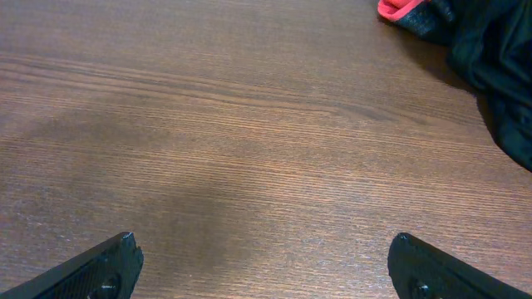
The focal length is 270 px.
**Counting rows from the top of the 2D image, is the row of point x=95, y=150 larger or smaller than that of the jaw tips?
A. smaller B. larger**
A. smaller

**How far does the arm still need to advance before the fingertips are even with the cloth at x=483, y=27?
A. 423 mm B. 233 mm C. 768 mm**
B. 233 mm

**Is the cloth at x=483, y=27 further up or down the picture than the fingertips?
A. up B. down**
A. up

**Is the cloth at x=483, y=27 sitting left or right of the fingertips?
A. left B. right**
B. right

